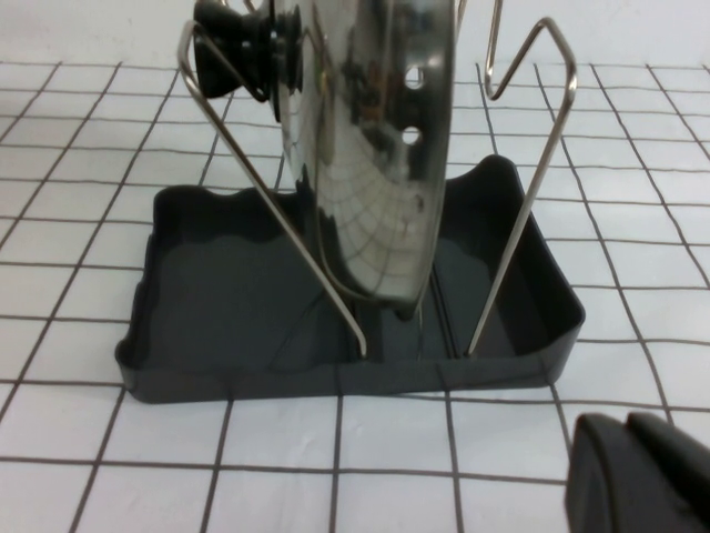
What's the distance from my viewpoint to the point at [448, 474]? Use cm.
around 27.6cm
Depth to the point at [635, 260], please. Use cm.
around 38.2cm
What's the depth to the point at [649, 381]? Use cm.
around 31.5cm
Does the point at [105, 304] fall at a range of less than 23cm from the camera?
nope
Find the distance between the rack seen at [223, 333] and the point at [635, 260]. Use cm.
around 23.4cm
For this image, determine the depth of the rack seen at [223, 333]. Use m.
around 0.334m
